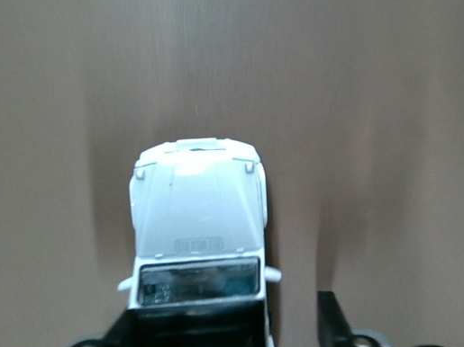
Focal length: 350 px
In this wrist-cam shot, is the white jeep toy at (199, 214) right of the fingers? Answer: No
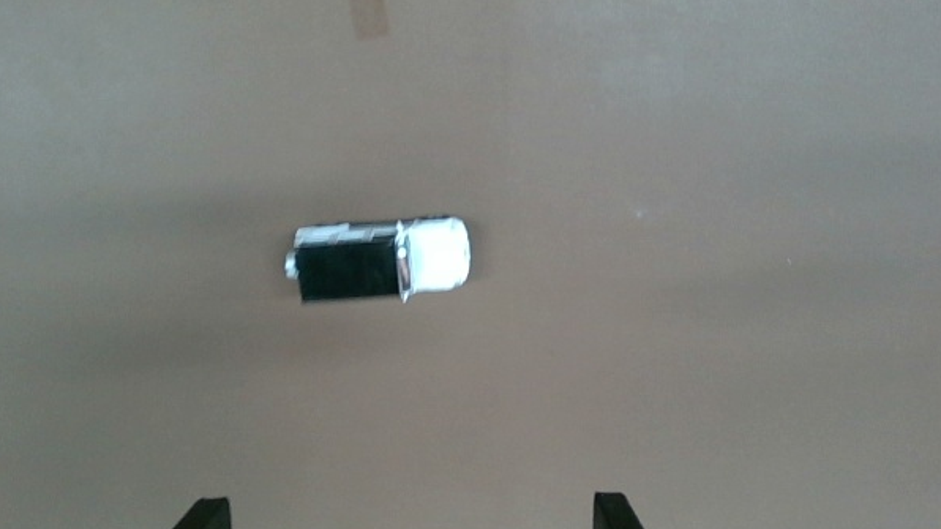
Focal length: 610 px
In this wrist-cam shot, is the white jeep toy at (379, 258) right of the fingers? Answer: No
